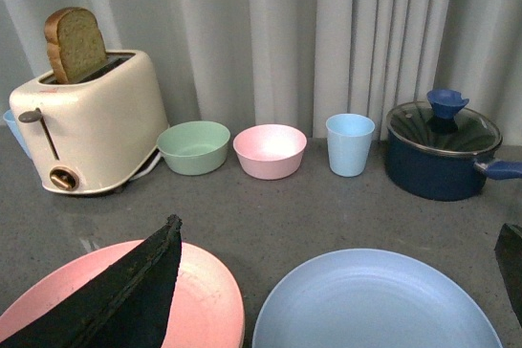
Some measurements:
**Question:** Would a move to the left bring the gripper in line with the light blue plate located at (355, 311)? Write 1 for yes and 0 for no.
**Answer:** 0

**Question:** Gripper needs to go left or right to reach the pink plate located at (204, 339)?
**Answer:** The pink plate located at (204, 339)? left.

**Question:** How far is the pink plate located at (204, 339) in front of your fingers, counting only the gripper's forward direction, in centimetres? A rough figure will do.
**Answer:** 14 centimetres in the pointing direction.

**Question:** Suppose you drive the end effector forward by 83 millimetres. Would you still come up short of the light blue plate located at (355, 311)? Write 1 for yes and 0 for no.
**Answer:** 1

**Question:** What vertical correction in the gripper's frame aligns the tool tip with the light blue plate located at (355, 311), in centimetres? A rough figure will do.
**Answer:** Move 27 centimetres down.

